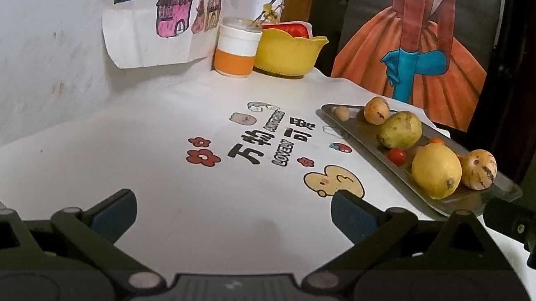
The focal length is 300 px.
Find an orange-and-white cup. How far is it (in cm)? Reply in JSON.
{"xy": [236, 53], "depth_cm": 56.4}
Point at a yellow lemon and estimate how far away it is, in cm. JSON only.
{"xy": [436, 170], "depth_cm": 24.0}
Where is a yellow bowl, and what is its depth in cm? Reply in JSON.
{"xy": [291, 53], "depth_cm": 61.5}
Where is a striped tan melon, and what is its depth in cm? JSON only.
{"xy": [479, 169], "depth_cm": 26.3}
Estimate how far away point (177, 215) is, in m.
0.191
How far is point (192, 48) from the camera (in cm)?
46.8
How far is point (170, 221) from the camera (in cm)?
18.4
